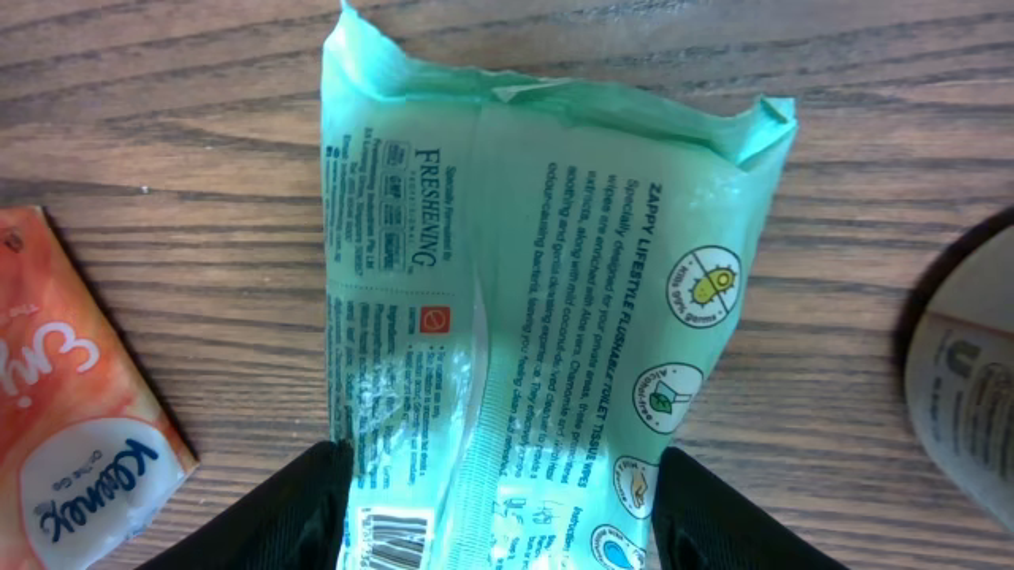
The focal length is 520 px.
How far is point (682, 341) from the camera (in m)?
0.08
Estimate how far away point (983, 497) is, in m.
0.09
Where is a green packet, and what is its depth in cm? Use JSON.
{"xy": [547, 205], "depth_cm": 8.2}
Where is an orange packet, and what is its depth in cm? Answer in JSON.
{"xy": [97, 458], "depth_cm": 11.3}
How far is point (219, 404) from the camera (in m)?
0.13
